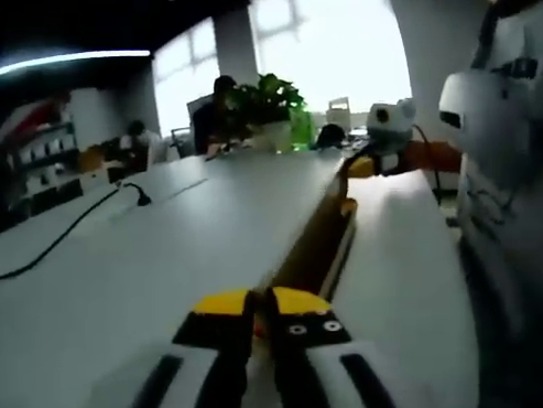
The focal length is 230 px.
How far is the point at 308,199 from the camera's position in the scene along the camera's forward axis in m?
0.407

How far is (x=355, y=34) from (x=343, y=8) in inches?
14.54

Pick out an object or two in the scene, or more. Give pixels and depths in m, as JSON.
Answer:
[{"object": "white table", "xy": [125, 277], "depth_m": 0.231}, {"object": "plant", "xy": [262, 97], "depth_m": 0.952}]

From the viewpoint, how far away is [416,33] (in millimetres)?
1495

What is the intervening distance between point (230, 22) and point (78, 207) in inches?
124.96

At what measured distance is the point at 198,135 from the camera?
171.4 centimetres

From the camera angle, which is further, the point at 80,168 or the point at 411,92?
the point at 80,168

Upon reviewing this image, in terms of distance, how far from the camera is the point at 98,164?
228.0 centimetres

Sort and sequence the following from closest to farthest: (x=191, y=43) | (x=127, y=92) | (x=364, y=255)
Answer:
(x=364, y=255) → (x=191, y=43) → (x=127, y=92)

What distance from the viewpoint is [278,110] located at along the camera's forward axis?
983 millimetres

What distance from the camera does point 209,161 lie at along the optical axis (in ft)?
3.403

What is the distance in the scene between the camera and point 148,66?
357.3cm

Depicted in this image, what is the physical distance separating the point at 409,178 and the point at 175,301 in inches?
18.68

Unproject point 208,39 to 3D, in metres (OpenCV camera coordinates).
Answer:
(-0.934, -2.472, 2.736)

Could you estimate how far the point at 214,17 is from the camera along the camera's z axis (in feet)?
8.303

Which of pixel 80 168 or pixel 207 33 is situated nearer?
pixel 80 168

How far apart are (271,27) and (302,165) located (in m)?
2.643

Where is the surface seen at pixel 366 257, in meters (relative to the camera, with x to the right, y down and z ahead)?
(0.098, 0.056, 0.220)
